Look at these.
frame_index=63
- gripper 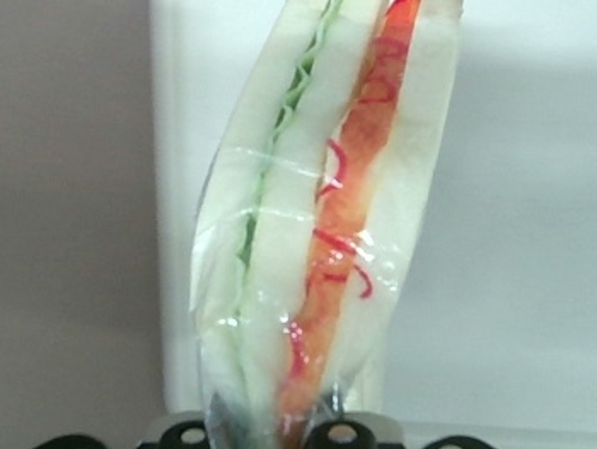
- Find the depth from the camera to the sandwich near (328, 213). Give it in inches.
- Around 5.4 in
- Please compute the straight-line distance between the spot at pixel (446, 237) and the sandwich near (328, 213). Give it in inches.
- Around 7.1 in
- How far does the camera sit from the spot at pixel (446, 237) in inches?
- Around 12.1 in
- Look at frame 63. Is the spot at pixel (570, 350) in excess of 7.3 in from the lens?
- Yep
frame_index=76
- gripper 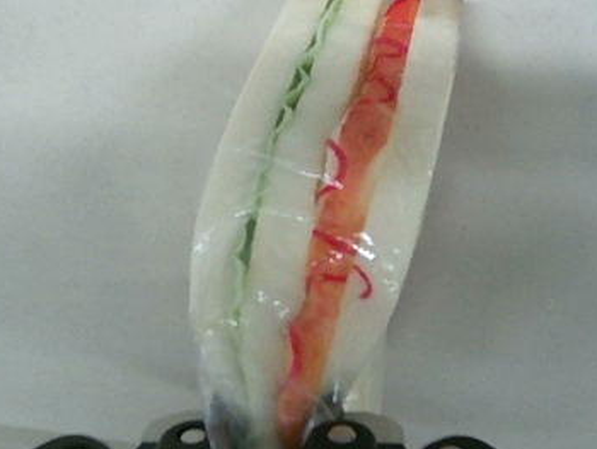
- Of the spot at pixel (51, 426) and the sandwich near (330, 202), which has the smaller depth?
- The sandwich near (330, 202)
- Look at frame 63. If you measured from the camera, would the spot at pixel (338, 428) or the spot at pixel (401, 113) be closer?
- The spot at pixel (338, 428)
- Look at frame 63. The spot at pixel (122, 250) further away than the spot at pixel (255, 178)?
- Yep
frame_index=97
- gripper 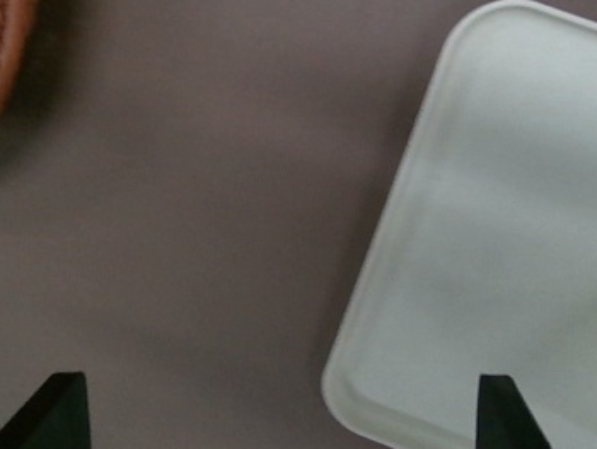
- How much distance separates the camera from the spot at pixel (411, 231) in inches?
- Around 14.2 in
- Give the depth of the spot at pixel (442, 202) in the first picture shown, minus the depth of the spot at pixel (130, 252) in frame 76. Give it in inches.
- 2.5 in
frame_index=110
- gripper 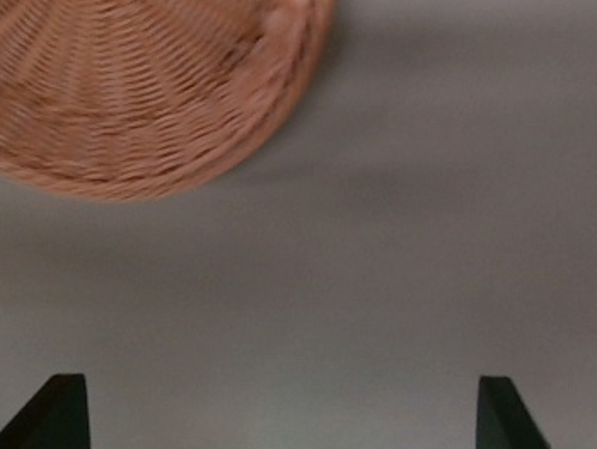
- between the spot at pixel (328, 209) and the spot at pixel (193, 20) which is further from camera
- The spot at pixel (328, 209)
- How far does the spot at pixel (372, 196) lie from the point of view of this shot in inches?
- Around 17.9 in
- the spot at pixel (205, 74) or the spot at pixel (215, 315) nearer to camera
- The spot at pixel (205, 74)
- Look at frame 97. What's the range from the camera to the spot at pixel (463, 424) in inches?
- Around 15.7 in
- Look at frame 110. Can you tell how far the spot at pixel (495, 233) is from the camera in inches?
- Around 17.9 in
